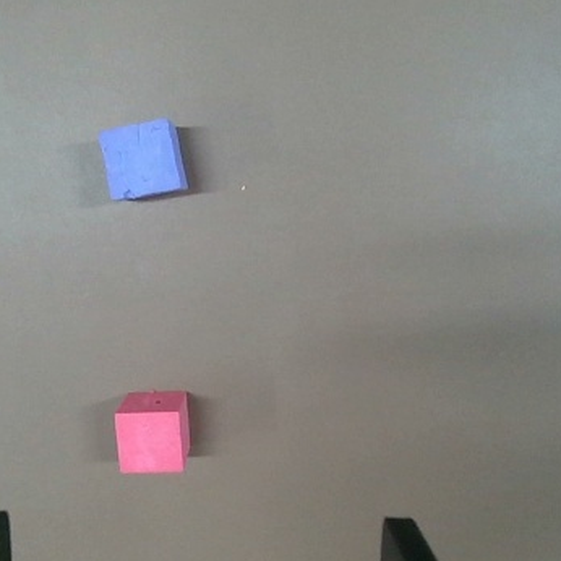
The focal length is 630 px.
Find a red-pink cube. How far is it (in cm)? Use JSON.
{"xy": [149, 433], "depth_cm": 57.5}
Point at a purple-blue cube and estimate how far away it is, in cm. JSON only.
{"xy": [143, 162], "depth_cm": 53.2}
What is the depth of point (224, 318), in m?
0.612
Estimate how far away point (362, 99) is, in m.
0.570
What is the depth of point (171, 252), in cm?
60.2
